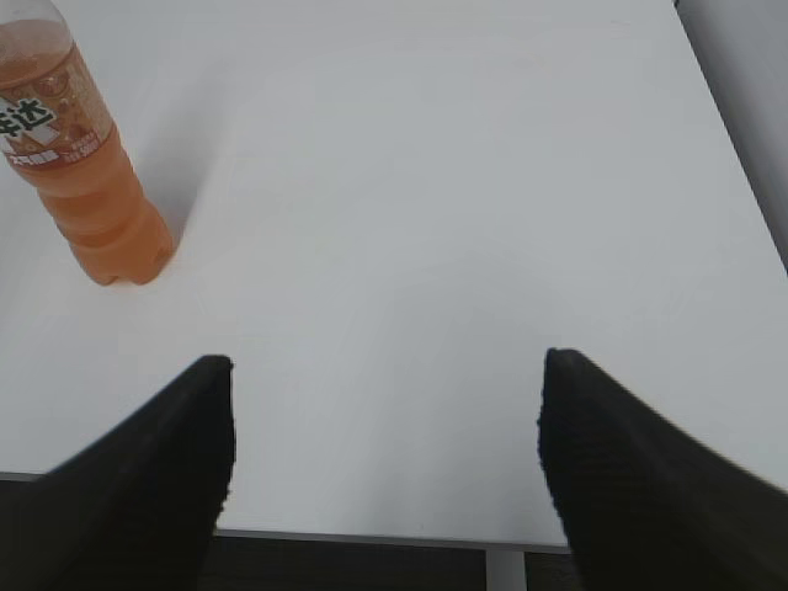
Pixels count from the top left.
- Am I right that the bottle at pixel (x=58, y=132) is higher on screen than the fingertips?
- Yes.
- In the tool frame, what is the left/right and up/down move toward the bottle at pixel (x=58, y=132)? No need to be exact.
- Go 7 inches to the left and 0 inches up.
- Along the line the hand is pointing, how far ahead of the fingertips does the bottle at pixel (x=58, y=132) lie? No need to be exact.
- Close to 9 inches.
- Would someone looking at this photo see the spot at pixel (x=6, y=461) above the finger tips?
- No.
